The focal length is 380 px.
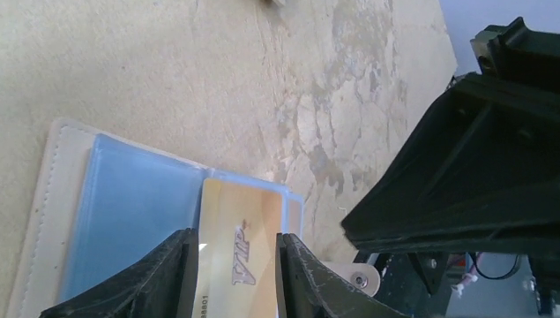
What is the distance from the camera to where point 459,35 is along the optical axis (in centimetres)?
60.8

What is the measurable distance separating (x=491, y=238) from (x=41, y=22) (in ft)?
0.648

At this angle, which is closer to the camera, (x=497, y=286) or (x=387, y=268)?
(x=387, y=268)

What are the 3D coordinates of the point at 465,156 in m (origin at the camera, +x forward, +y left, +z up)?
(0.158, -0.074, 0.001)

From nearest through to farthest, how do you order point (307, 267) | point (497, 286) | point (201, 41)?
point (307, 267), point (201, 41), point (497, 286)

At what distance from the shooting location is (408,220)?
0.160 metres

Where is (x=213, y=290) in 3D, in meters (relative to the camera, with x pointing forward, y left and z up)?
(0.177, 0.032, -0.062)

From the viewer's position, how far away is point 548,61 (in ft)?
0.482

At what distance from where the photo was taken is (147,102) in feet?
0.602

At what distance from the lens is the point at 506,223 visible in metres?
0.137

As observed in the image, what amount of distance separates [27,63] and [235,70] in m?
0.115

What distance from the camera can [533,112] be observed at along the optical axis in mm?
141

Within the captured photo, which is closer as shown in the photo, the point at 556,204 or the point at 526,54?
the point at 556,204

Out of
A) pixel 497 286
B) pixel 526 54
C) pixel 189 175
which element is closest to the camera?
pixel 526 54

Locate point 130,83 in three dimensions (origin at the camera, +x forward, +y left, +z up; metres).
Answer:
(0.177, 0.071, 0.036)

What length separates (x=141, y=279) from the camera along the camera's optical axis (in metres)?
0.088

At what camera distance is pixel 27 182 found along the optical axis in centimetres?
13.8

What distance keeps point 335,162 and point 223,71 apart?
0.123m

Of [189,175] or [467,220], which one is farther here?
[189,175]

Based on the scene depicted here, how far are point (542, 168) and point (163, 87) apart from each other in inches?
6.53

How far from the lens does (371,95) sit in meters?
0.367

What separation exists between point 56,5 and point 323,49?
202 mm

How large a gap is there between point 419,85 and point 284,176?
281 mm
